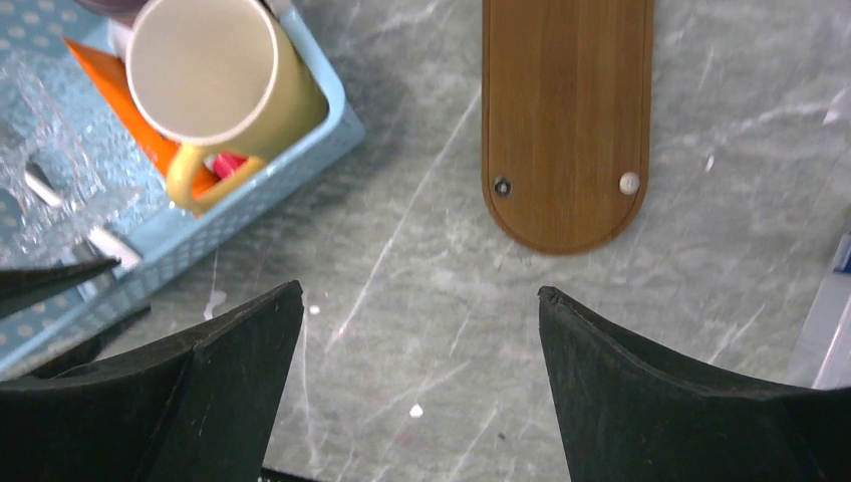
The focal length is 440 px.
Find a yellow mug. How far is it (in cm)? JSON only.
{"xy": [226, 92], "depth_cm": 23.5}
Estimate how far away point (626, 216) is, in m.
0.27
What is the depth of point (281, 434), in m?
0.34
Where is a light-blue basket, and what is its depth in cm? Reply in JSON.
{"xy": [36, 340], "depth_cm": 26.9}
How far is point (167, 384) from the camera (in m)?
0.08
